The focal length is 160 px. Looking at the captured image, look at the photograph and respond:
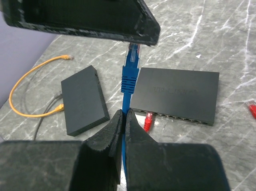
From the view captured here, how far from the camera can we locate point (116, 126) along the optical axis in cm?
10.1

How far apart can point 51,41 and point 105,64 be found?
333 millimetres

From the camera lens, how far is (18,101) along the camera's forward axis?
49.7 cm

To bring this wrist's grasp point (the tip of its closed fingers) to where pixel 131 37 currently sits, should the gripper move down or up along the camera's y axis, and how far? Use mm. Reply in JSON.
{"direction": "up", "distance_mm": 56}

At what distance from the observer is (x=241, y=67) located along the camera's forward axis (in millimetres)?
307

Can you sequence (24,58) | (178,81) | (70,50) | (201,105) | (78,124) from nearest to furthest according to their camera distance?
(201,105), (178,81), (78,124), (70,50), (24,58)

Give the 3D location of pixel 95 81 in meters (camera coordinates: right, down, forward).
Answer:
(-0.088, -0.034, 0.389)

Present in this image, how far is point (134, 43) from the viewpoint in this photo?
121 millimetres

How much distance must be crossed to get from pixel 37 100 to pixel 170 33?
0.429 m

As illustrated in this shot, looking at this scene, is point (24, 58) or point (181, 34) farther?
point (24, 58)

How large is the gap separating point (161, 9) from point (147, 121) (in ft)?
1.100

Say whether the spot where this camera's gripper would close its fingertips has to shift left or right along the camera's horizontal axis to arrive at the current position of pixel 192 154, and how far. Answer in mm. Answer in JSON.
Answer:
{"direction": "right", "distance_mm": 18}

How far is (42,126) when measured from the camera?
41.9cm

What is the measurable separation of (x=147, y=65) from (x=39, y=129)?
0.330 meters

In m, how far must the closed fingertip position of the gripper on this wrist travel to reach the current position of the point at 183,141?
0.184

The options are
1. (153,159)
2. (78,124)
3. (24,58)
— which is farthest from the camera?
(24,58)

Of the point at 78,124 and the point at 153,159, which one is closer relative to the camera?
the point at 153,159

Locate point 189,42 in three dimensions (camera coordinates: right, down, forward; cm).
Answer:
(13.9, -12.3, 37.2)

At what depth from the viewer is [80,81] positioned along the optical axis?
40.6 centimetres

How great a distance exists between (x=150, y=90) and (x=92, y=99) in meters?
0.140

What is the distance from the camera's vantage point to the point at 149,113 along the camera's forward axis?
1.028 ft

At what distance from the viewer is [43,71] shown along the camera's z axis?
518 mm

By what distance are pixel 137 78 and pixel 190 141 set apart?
0.165m

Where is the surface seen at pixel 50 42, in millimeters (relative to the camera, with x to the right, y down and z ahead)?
(-320, -205, 619)

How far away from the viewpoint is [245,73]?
300 millimetres

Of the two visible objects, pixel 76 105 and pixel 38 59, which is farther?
pixel 38 59

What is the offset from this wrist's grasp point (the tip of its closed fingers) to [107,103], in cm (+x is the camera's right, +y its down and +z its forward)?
(-5.1, 0.2, 22.9)
